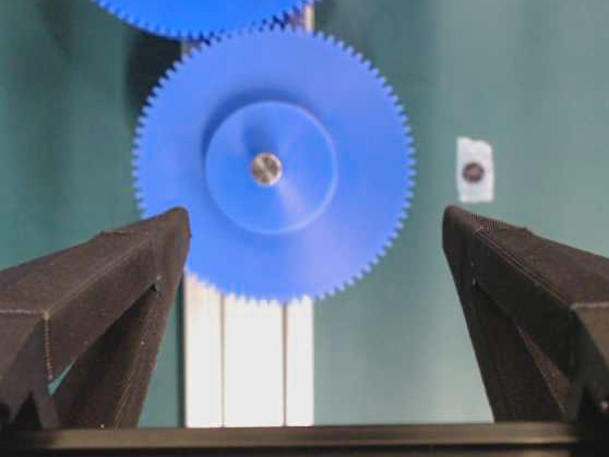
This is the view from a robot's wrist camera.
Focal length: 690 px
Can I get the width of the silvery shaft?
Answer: 12 millimetres
